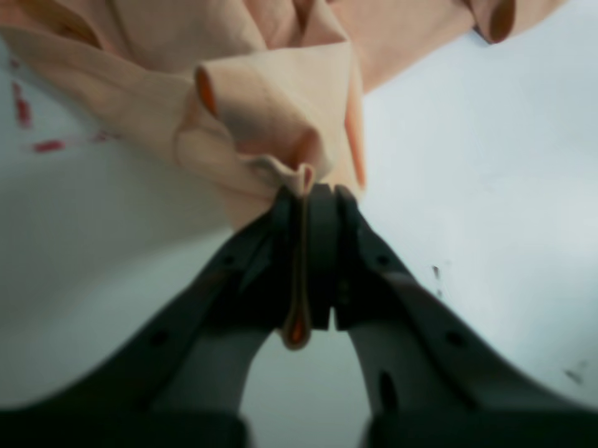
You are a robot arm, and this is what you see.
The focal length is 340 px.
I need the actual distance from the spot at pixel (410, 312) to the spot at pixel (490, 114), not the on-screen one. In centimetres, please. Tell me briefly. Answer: Straight line: 25.3 centimeters.
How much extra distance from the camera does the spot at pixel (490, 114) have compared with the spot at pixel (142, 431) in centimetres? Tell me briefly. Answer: About 22.0 centimeters further away.
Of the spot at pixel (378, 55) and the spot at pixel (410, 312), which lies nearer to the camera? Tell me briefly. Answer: Going with the spot at pixel (410, 312).
